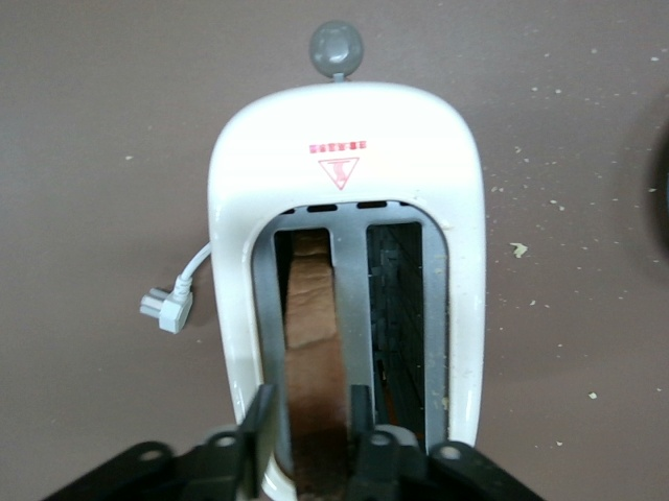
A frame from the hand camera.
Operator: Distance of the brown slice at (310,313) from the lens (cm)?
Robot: 15.2 cm
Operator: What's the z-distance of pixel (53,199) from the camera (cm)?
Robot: 32.7 cm
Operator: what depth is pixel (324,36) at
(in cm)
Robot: 17.6 cm
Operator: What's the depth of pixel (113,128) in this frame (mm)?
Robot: 315 mm
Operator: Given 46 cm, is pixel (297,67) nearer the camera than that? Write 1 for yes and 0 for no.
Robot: 1
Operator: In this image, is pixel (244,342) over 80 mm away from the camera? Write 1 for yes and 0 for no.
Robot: 1
